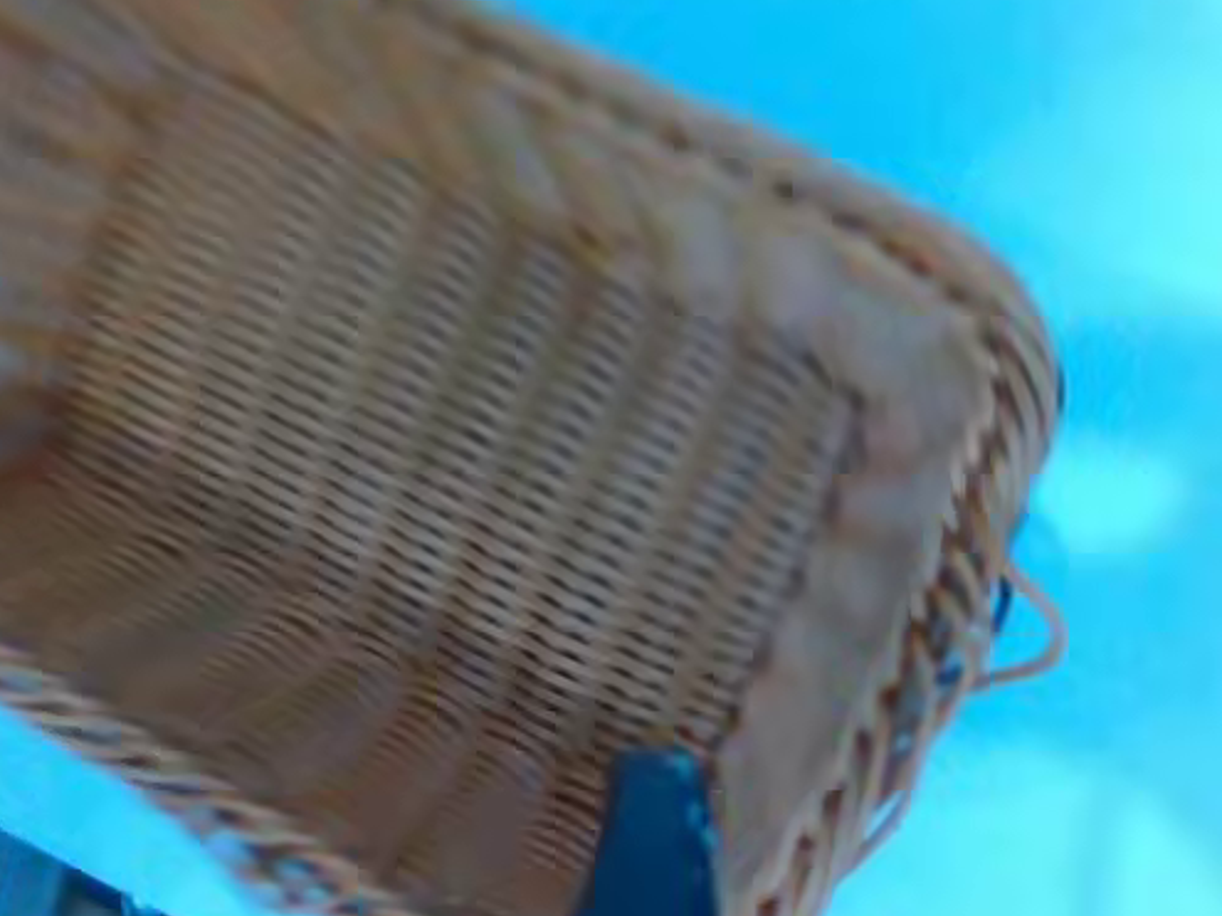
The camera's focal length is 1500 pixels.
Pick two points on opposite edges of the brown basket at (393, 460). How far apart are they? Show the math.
Physical span ≈ 20.1 cm
Edges: (190, 827), (575, 51)
Span in the image = √((575 − 190)² + (827 − 51)²) = 866 px
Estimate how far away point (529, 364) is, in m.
0.428
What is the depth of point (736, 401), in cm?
40.9
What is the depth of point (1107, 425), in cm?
41.1
